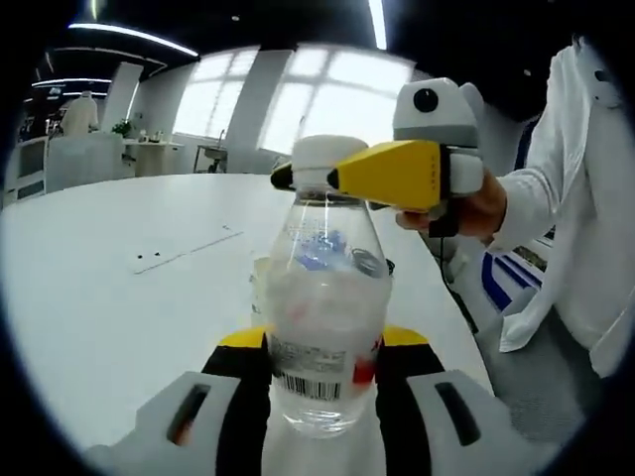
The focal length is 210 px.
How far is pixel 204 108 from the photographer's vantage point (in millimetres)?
2819

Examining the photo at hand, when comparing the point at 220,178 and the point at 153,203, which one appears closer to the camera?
the point at 153,203

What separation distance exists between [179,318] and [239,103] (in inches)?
133.29

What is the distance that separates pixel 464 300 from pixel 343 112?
2.69 meters

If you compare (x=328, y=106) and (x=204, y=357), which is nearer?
(x=204, y=357)

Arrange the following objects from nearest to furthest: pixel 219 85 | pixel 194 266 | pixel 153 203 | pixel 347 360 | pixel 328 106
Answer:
1. pixel 347 360
2. pixel 194 266
3. pixel 153 203
4. pixel 328 106
5. pixel 219 85

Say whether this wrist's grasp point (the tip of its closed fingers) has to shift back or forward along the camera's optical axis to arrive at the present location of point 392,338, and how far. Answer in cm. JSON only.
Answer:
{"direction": "back", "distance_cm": 3.4}

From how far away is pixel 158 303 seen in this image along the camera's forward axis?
0.632 ft

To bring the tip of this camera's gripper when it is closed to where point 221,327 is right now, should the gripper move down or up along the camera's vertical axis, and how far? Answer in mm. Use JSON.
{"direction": "down", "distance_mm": 59}

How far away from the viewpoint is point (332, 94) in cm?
223.6

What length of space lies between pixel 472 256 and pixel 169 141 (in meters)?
4.44

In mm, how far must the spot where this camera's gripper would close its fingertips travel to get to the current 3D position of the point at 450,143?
160

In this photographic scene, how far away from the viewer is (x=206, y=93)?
2.74 metres

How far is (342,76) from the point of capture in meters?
2.14

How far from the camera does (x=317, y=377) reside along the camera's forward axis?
7.4 cm

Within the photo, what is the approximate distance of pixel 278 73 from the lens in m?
2.31

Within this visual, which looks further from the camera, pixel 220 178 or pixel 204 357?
pixel 220 178

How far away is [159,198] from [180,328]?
19.17 inches

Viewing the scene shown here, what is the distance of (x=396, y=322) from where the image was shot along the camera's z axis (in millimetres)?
325

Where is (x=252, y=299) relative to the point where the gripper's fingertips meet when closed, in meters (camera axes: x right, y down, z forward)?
(-0.099, 0.042, 0.154)

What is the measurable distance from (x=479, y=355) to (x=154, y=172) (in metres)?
3.85

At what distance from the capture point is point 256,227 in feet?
1.72

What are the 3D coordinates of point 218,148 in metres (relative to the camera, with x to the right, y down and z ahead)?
(-1.548, -1.294, 2.633)

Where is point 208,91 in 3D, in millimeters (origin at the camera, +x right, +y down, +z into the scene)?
(-2094, -2633, 2723)

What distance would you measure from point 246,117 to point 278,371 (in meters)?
3.29

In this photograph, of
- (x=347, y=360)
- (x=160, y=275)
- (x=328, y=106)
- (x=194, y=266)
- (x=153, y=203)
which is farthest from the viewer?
(x=328, y=106)

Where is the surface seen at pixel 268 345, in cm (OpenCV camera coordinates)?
(-2.7, 5.4, 9.0)
